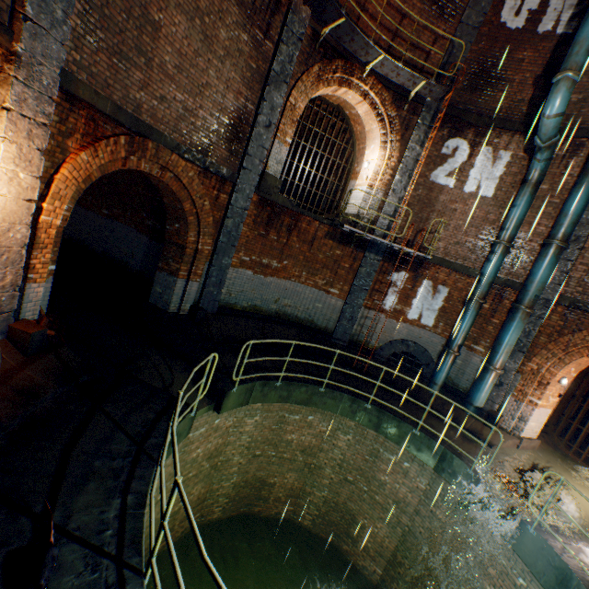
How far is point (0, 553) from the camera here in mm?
2799

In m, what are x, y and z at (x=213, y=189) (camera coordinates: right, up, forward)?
(-2.33, 3.04, 8.51)

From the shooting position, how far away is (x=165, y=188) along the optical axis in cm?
778

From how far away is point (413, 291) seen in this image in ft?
37.2

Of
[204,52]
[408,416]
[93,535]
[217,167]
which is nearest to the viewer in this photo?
[93,535]

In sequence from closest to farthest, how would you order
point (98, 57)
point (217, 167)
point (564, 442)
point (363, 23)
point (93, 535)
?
point (93, 535)
point (98, 57)
point (217, 167)
point (363, 23)
point (564, 442)

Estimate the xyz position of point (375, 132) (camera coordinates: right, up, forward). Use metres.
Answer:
(2.94, 5.94, 10.77)

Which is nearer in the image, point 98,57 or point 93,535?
point 93,535

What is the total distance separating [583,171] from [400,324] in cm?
712

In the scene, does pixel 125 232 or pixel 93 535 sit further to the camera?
pixel 125 232

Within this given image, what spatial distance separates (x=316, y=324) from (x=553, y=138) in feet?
30.5

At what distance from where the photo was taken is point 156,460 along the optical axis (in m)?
4.35

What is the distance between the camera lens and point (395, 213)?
10.9 metres

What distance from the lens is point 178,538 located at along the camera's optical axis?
8.18m

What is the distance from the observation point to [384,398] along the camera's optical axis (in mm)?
9367

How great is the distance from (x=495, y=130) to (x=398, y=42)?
4431 millimetres

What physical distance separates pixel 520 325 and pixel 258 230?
899cm

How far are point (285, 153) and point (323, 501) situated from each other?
1142 cm

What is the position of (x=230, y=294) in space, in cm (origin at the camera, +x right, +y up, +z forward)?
(-222, 2, 1024)

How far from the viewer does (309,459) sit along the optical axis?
9.49m

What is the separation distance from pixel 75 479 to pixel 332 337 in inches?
364

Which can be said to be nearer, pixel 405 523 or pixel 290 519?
pixel 405 523

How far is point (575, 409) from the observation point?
11.5 metres
